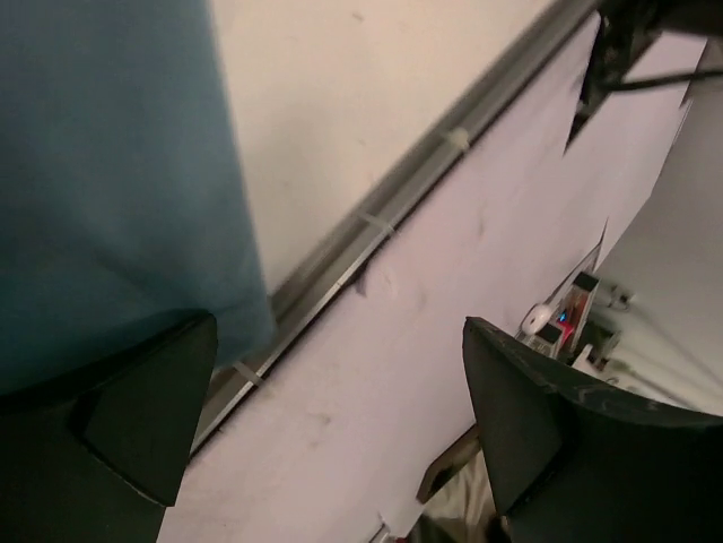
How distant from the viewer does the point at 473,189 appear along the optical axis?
263 mm

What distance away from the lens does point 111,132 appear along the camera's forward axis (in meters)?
0.104

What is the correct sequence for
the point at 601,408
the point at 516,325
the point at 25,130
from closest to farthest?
the point at 601,408 < the point at 25,130 < the point at 516,325

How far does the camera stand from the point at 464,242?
11.58 inches

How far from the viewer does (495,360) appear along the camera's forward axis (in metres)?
0.114

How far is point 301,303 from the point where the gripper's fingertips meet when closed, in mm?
53

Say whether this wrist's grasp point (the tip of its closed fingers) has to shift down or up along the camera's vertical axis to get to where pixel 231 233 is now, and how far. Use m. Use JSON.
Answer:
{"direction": "up", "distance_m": 0.031}

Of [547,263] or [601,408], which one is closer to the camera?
[601,408]

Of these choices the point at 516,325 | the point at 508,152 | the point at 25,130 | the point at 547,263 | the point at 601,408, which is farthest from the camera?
the point at 516,325

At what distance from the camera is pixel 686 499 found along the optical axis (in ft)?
0.173

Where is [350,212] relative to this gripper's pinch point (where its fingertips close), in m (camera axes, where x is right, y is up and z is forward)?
(0.004, 0.044, 0.045)

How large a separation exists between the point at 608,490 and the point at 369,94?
0.147 m

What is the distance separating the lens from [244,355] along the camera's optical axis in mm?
183

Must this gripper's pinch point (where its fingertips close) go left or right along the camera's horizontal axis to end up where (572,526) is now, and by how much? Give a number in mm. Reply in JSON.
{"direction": "right", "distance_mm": 44}

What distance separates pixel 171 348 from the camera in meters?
0.115

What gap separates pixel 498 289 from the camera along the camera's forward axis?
418 millimetres

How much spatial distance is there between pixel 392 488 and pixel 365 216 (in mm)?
401

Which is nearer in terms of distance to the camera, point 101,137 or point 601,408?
point 601,408

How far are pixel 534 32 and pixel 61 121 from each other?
0.236 m

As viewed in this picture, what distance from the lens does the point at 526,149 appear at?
0.969 ft

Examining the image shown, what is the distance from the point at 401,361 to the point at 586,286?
0.523 metres

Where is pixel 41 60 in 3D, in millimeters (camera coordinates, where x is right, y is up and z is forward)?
(-63, 44, 89)

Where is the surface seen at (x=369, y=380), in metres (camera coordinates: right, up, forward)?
(0.011, -0.069, 0.291)

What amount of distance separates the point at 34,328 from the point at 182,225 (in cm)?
4.6

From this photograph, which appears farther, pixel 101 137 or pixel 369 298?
pixel 369 298

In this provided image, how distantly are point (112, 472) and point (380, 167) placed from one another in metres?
0.150

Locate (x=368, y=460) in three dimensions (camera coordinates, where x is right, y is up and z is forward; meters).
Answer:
(0.014, -0.159, 0.380)
